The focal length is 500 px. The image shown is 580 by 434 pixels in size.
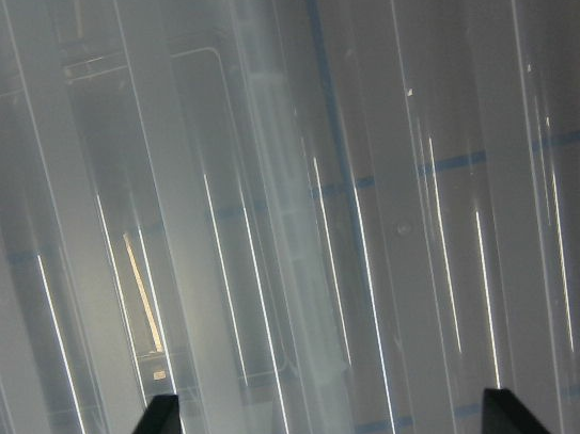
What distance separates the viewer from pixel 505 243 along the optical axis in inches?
18.31

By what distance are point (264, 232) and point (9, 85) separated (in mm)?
263

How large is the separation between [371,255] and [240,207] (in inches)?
5.15

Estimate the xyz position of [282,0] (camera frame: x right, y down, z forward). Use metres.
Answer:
(-0.007, -0.191, 0.440)

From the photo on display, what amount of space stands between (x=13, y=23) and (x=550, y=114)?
48.4 cm

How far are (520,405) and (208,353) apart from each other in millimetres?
383

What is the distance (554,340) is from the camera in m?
0.476

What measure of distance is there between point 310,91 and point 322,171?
0.073m

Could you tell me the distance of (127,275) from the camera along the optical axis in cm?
46.9

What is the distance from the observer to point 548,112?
0.448 metres

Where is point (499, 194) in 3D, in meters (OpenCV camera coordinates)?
(0.194, -0.021, 0.459)

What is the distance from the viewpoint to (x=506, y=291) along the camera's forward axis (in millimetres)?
471

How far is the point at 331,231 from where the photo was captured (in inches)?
18.37

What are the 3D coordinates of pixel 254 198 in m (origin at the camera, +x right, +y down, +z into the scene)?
(-0.033, -0.017, 0.461)

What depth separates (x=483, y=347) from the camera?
479mm

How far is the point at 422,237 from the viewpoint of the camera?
1.529ft

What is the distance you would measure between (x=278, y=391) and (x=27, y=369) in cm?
24.5

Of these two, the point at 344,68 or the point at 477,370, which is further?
the point at 477,370

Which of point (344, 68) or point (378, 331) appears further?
point (378, 331)

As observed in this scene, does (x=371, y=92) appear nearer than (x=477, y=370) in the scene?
Yes

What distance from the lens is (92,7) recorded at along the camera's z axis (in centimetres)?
43.5
